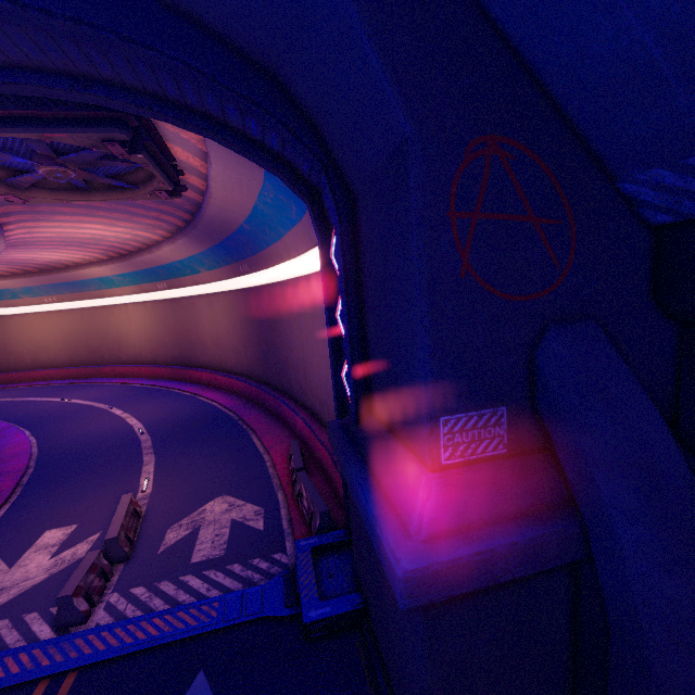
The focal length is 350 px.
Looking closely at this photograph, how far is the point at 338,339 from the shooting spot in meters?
8.52

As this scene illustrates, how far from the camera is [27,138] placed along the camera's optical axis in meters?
8.47

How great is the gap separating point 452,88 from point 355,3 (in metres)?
1.21

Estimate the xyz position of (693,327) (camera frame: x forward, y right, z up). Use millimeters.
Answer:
(4535, 4514, 262)

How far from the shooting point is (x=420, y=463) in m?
4.51

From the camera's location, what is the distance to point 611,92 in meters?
3.44

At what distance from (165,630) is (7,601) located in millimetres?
4876

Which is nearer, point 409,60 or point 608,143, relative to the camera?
point 409,60

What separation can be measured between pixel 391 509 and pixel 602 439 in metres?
2.49

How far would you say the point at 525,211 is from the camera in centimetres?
400

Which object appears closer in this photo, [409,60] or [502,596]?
[409,60]

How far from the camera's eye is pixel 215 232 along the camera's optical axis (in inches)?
731

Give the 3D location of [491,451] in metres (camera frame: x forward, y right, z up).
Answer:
(4.35, 1.80, -1.30)

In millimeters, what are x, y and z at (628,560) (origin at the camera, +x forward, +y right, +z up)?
(3387, 2736, -2080)

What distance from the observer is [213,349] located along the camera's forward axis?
94.3 feet

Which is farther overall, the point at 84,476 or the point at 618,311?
the point at 84,476

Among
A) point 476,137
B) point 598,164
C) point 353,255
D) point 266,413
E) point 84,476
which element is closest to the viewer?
point 476,137

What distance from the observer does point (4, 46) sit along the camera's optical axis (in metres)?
5.92

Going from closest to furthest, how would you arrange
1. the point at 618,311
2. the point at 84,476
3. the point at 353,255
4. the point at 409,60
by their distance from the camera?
the point at 409,60
the point at 618,311
the point at 353,255
the point at 84,476

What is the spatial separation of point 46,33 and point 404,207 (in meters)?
6.68

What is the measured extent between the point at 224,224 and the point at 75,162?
290 inches

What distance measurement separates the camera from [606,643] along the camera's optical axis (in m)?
4.03

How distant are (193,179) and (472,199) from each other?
512 inches
